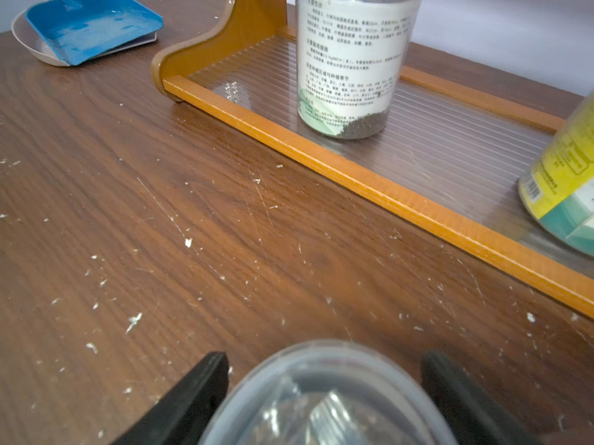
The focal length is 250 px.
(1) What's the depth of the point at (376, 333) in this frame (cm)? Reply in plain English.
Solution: The point at (376, 333) sits 13.9 centimetres from the camera.
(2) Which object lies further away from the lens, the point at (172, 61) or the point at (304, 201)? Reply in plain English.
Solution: Of the pair the point at (172, 61) and the point at (304, 201), the one farther out is the point at (172, 61).
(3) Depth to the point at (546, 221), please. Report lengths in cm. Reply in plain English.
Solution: The point at (546, 221) appears at a camera distance of 15.9 centimetres.
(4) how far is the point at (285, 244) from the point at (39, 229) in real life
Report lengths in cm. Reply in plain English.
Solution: The point at (39, 229) and the point at (285, 244) sit about 16.9 centimetres from each other.
